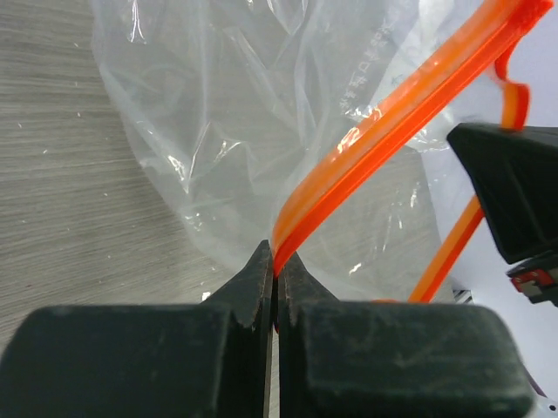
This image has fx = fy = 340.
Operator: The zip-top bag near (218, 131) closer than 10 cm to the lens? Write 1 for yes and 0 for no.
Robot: 0
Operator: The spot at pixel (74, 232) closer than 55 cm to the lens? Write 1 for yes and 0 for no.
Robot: 1
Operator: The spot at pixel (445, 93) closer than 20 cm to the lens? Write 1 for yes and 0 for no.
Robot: 1
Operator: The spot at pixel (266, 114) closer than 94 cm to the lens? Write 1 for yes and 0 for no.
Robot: 1
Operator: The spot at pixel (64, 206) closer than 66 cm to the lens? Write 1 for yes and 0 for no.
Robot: 1
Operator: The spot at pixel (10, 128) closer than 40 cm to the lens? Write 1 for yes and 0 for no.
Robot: 1
